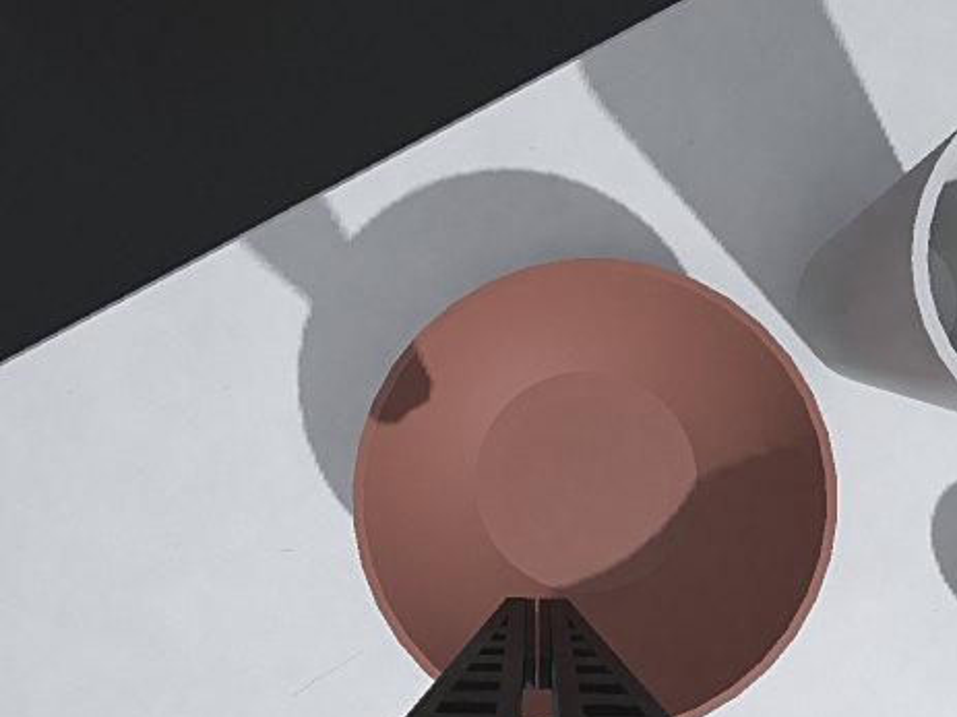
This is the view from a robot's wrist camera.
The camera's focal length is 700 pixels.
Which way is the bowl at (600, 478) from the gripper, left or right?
right
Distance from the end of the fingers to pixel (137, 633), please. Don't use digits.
sixteen centimetres
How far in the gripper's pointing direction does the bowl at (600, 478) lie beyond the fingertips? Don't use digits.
seven centimetres
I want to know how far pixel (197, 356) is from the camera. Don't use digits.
twenty-four centimetres
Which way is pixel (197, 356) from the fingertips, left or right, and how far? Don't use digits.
left eleven centimetres
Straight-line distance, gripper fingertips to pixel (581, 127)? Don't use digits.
sixteen centimetres
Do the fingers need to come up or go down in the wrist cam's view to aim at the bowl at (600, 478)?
up
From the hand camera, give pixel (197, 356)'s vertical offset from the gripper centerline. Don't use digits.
up six centimetres
